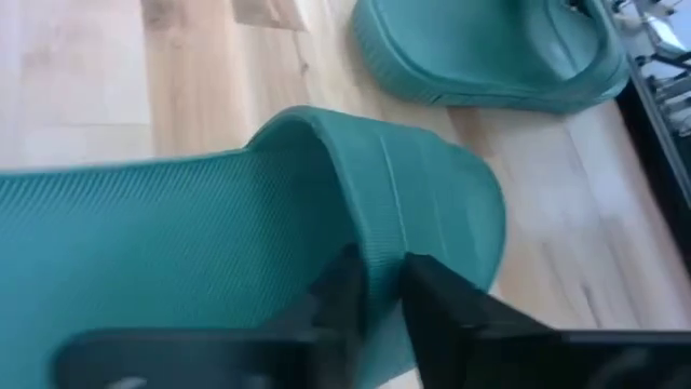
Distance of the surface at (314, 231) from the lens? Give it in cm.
roughly 13.7 cm
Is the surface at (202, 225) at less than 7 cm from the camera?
nope
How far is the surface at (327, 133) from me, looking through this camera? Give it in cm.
roughly 10.3 cm
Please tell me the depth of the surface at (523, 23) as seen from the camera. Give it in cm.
roughly 27.3 cm
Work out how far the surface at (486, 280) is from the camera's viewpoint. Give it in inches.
roughly 6.4 in
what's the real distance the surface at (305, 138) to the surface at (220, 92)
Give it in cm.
roughly 6.4 cm
